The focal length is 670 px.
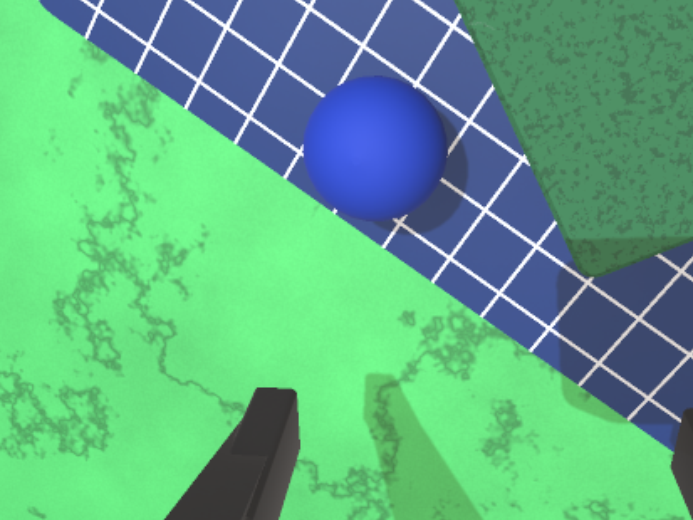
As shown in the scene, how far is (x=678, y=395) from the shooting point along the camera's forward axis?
0.150 meters

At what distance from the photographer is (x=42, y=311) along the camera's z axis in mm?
196

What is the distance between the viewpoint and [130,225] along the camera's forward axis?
179mm

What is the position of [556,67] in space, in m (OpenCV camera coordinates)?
(0.034, -0.031, 0.106)

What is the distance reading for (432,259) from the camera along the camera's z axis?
0.157 metres

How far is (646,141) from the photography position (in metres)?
0.105

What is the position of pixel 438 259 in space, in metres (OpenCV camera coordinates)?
(0.022, 0.000, 0.157)

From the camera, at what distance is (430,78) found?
0.145 metres

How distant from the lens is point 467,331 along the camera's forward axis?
16.1 cm

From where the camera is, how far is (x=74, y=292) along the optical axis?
191 millimetres
